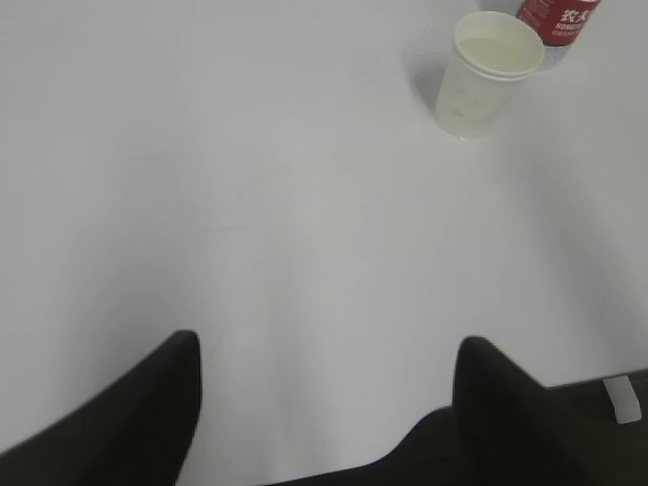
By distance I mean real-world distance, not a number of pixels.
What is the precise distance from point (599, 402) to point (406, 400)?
0.132m

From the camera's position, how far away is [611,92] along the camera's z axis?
49.5 cm

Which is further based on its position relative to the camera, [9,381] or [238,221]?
[238,221]

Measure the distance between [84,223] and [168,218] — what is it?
0.060 m

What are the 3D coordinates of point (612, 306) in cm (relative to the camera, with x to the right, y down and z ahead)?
(21.5, 6.0, 37.6)

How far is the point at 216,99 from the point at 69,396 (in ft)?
0.860

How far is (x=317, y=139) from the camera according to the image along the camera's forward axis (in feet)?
1.418

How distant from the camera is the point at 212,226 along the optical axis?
0.380 m

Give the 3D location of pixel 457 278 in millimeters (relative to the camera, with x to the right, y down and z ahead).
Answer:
(100, 40, 376)

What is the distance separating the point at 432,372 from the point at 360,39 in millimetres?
330

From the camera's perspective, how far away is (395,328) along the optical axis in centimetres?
35.2

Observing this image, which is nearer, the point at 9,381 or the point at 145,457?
the point at 145,457

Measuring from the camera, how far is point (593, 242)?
0.404 meters

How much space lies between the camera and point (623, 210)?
42.4cm

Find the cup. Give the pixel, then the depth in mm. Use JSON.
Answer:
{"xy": [485, 74], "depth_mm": 374}

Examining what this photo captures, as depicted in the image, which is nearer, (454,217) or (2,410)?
(2,410)

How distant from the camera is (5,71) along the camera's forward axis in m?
0.436

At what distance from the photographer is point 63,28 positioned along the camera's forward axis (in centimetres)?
46.9
